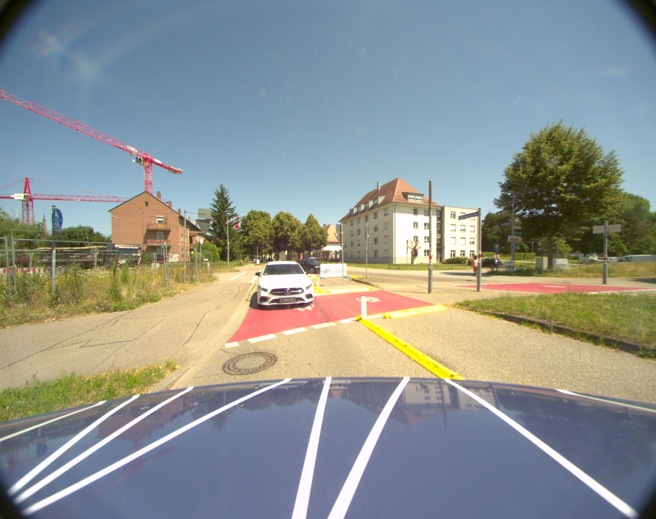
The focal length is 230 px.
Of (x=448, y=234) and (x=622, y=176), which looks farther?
(x=448, y=234)

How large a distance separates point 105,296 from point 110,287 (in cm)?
31

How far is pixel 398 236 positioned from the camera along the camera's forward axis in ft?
144

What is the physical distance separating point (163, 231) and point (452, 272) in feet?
149

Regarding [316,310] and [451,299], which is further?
[451,299]

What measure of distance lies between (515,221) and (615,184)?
6.19 m

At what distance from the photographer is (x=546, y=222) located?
1902 centimetres

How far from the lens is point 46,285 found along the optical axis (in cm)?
719

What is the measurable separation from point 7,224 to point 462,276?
7281 cm

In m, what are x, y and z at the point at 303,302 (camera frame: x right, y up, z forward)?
(-0.77, -1.23, 6.97)

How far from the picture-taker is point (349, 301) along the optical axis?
8.74 metres

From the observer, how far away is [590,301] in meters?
7.67

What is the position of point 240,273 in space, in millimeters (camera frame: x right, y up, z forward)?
(-10168, -1322, 26337)

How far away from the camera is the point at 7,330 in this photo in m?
4.97

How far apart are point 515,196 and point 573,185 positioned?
4.40 metres

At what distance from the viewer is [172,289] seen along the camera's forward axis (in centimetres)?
945

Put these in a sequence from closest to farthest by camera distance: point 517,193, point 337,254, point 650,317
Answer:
point 650,317, point 517,193, point 337,254

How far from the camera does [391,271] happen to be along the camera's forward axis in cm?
2725

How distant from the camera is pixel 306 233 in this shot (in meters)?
49.4

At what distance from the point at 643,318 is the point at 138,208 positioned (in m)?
52.7

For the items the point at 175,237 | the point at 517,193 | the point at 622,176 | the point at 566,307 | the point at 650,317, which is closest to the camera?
the point at 650,317

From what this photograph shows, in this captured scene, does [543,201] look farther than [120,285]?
Yes

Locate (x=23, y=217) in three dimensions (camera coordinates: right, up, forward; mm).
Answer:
(-56324, 8291, 42445)
